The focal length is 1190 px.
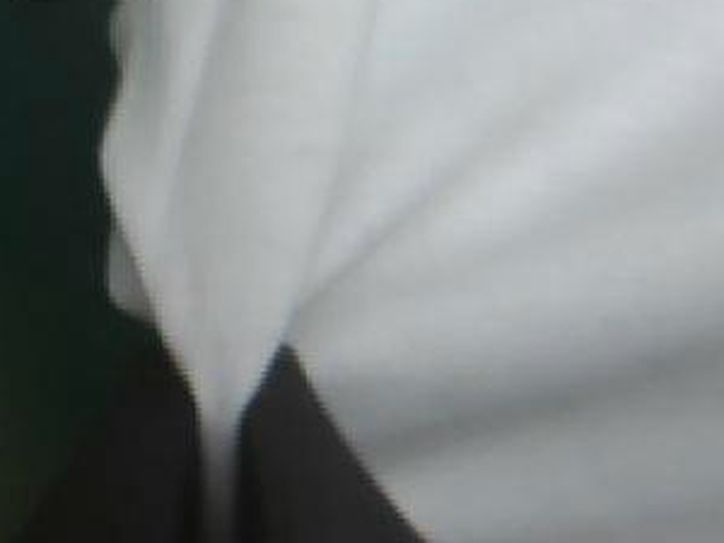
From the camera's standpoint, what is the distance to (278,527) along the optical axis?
0.086 metres

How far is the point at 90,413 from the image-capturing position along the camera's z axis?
9.52 inches

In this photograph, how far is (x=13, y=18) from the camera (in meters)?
0.226

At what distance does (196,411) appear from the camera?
103 millimetres

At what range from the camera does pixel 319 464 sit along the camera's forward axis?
0.094 metres

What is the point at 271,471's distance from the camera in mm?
93

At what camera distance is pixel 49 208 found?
23.4cm

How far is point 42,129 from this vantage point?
0.756 feet
